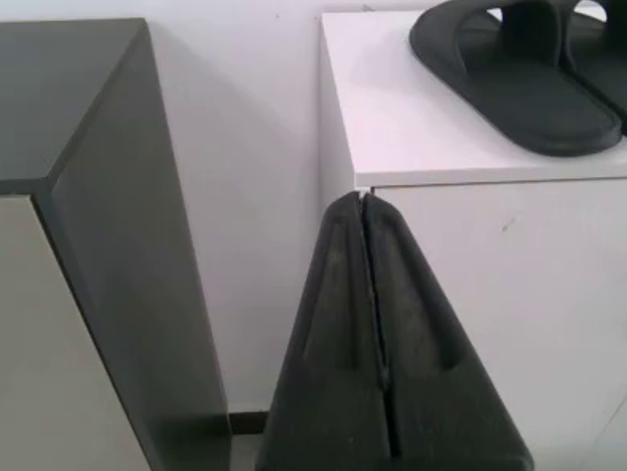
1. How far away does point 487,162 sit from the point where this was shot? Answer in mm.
Depth: 296 mm.
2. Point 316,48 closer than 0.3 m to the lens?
no
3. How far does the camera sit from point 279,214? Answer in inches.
Close to 24.4 in.
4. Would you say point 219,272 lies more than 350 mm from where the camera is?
yes
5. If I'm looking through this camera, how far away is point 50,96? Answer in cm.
Depth: 35.1 cm.
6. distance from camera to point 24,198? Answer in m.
Maybe 0.280 m.
